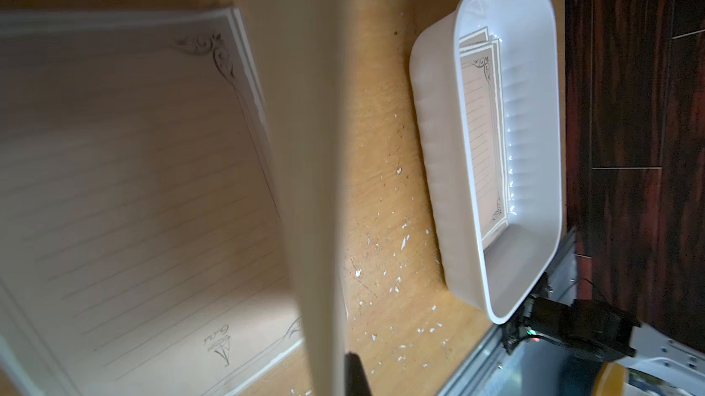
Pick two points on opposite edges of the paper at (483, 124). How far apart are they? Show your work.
Actual size ≈ 27.9 cm
Edge pixels: (478, 44), (492, 242)
Size in the image = sqrt((492 - 478)^2 + (242 - 44)^2) = 198 px
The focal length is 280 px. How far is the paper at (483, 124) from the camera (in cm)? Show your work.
Distance = focal length * actual size / size in the image = 280 * 27.9 / 198 = 39.5 cm
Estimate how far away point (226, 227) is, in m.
0.211
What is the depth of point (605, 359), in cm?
45.4
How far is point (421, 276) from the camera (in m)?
0.360
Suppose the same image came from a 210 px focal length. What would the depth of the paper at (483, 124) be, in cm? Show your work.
Distance = focal length * actual size / size in the image = 210 * 27.9 / 198 = 29.6 cm
